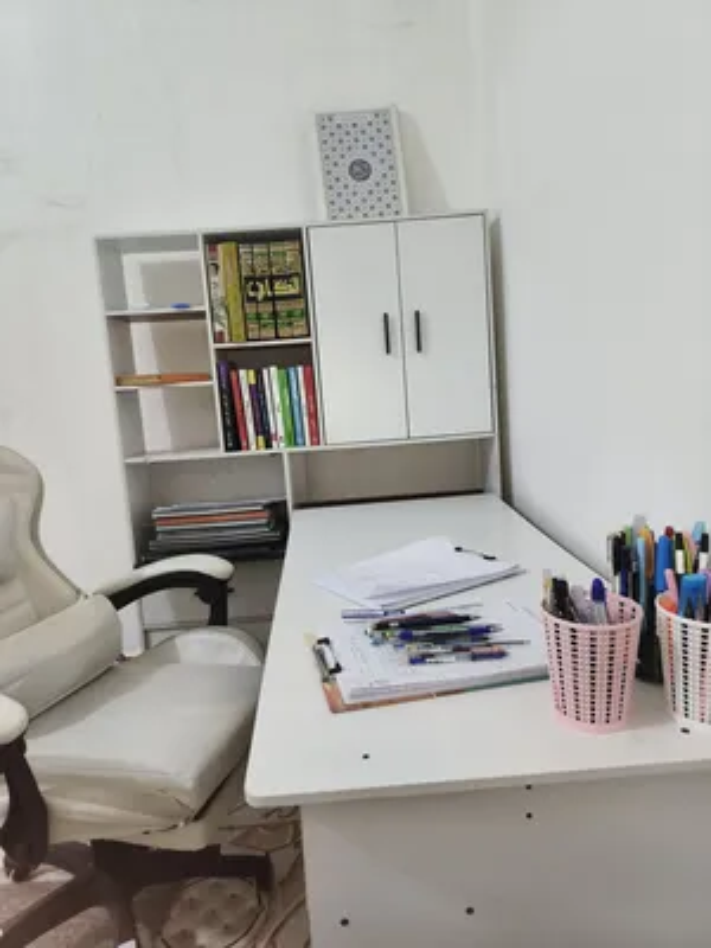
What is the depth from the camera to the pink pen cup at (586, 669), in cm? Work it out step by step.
Opposite edges: (608, 592), (608, 729)
Real size across the view ≈ 14.6 cm
Size in pixels = 729 - 592 = 137 px
Focal length ≈ 630 px
Distance = focal length × real size / size in pixels = 630 × 14.6 / 137 = 67.1 cm
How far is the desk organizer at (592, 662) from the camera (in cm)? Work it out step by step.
Opposite edges: (609, 592), (609, 729)
Real size across the view ≈ 14.6 cm
Size in pixels = 729 - 592 = 137 px
Distance = focal length × real size / size in pixels = 630 × 14.6 / 137 = 67.1 cm
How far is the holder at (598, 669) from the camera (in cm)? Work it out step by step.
Opposite edges: (609, 592), (609, 729)
Real size across the view ≈ 14.6 cm
Size in pixels = 729 - 592 = 137 px
Distance = focal length × real size / size in pixels = 630 × 14.6 / 137 = 67.1 cm
